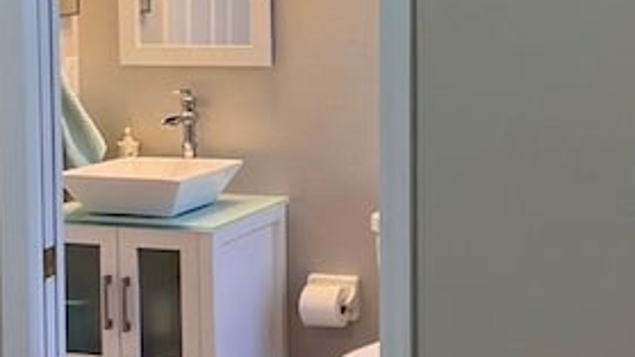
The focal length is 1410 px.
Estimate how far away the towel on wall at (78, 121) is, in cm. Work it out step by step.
Edge pixels: (65, 82), (70, 169)
Physical size ≈ 25.5 cm
Size in the image = √((70 − 65)² + (169 − 82)²) = 87 px
Distance = focal length × physical size / size in the image = 1410 × 25.5 / 87 = 413.3 cm
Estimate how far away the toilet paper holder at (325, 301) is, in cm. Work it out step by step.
Edge pixels: (297, 302), (360, 302)
Physical size ≈ 17.4 cm
Size in the image = 360 − 297 = 63 px
Distance = focal length × physical size / size in the image = 1410 × 17.4 / 63 = 389.4 cm
